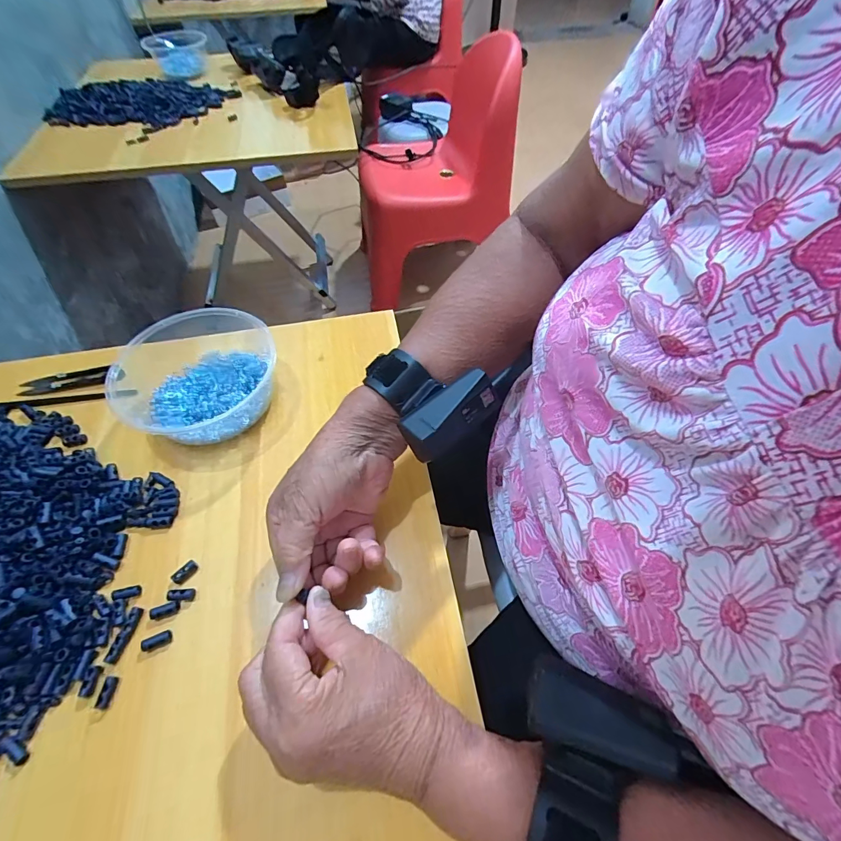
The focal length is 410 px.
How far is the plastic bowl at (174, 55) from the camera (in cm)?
87.3
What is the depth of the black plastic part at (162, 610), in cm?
30.3
